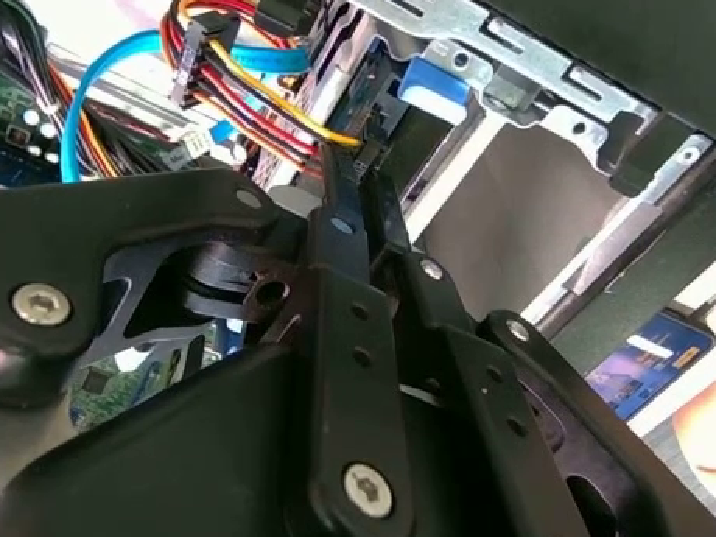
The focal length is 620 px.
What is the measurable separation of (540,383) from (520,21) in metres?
0.07

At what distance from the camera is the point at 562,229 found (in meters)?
0.20

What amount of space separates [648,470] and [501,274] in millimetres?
141

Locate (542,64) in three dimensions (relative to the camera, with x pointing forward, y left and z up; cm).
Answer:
(13.4, -4.0, 4.4)

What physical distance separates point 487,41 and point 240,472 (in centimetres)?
10.3

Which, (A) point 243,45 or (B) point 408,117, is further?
(A) point 243,45

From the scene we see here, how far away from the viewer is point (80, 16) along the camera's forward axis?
0.909ft

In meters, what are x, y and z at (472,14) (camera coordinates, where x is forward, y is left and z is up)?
(0.126, -0.024, 0.052)

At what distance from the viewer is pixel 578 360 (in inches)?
7.13

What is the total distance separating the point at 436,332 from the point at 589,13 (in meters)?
0.07

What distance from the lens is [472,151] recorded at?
0.16 metres

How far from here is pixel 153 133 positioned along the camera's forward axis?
11.93 inches

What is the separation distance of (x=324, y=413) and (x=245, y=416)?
0.034ft

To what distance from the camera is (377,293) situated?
0.10m

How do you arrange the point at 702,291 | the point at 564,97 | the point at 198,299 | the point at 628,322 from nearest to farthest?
1. the point at 198,299
2. the point at 564,97
3. the point at 628,322
4. the point at 702,291

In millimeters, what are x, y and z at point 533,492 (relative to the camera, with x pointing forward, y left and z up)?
(78, -21, -27)

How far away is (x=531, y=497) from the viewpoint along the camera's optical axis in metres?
0.08

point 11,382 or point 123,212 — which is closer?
point 11,382

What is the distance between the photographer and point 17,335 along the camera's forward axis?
2.56 inches

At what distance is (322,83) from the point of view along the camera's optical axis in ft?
0.56

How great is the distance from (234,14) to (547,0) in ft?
0.24

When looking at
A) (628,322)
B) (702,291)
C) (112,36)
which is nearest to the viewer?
(628,322)

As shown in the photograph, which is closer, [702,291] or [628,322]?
[628,322]
